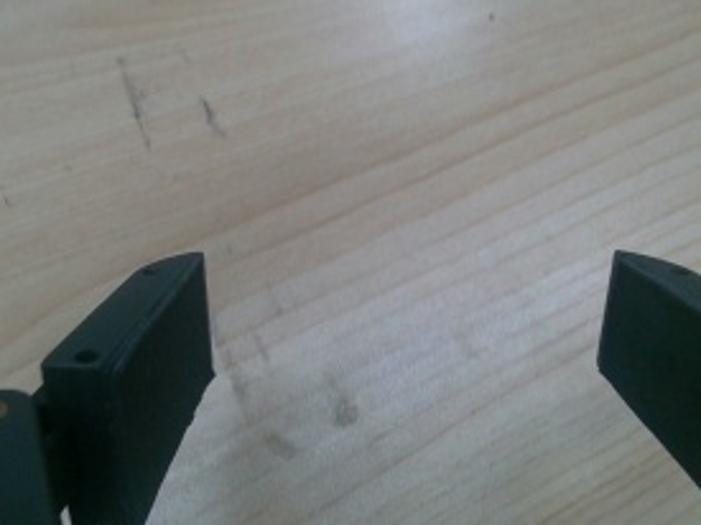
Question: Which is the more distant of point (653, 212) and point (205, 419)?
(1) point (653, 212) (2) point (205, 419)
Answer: (1)

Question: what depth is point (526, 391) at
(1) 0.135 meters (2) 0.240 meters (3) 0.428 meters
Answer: (1)

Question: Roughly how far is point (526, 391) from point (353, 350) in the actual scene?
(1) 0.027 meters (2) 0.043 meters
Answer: (2)

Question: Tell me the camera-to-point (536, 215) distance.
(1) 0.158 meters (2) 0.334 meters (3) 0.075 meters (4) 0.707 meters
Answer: (1)

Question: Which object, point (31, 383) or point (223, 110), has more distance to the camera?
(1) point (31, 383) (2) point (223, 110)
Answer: (2)

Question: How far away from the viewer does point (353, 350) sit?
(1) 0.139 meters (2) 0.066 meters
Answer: (1)

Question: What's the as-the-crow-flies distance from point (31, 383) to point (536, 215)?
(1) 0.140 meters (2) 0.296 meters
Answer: (1)

